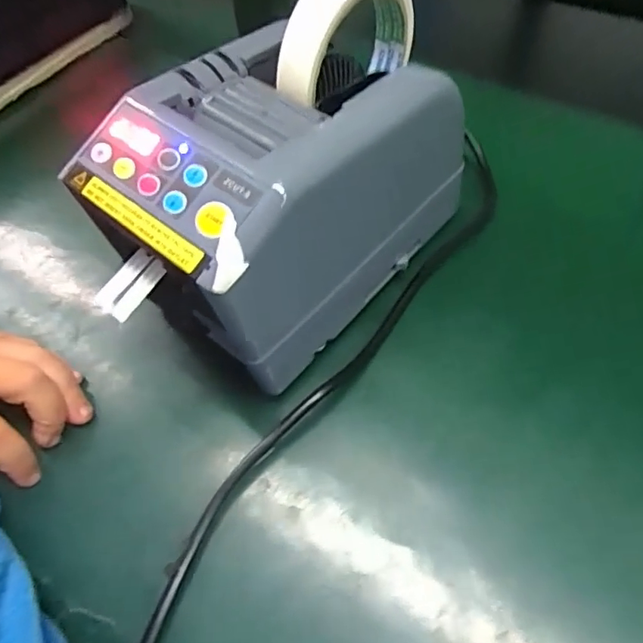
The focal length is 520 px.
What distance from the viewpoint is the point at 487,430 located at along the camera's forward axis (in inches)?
24.53

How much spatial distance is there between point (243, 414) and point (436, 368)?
37.9 cm

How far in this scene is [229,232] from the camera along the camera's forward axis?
201 mm

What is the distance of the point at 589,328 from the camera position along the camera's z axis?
0.543m

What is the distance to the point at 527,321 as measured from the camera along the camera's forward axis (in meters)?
0.573

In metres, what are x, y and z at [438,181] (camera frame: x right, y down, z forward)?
(0.071, -0.085, 0.314)

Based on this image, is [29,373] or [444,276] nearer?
[29,373]

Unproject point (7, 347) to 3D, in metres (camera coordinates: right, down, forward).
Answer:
(-0.177, 0.015, 0.293)

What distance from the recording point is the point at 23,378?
10.85 inches

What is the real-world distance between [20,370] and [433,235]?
0.266 meters

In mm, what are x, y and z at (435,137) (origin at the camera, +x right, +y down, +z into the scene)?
(61, -98, 277)

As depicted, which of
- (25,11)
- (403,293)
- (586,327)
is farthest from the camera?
(586,327)

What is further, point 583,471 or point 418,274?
point 583,471

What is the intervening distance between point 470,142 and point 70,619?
0.371 meters

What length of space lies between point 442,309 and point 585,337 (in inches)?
6.01

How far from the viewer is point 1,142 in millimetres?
494

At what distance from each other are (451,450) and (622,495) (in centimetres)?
18.4

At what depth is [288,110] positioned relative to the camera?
248 millimetres

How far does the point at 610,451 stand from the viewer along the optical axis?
21.64 inches

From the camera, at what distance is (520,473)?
1.967 ft

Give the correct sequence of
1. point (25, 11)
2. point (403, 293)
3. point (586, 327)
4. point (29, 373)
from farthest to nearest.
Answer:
1. point (586, 327)
2. point (25, 11)
3. point (403, 293)
4. point (29, 373)

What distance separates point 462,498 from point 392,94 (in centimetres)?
51.7

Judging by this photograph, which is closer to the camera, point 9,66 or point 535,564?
point 9,66
